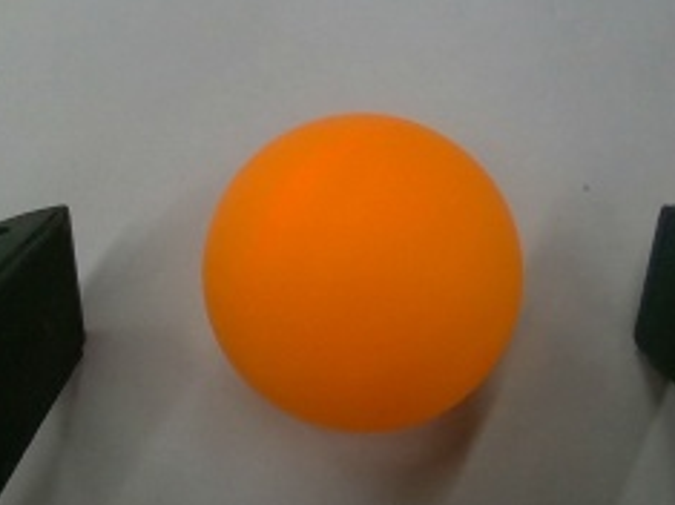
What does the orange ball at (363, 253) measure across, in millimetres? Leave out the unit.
37
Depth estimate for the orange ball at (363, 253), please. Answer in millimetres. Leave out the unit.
65
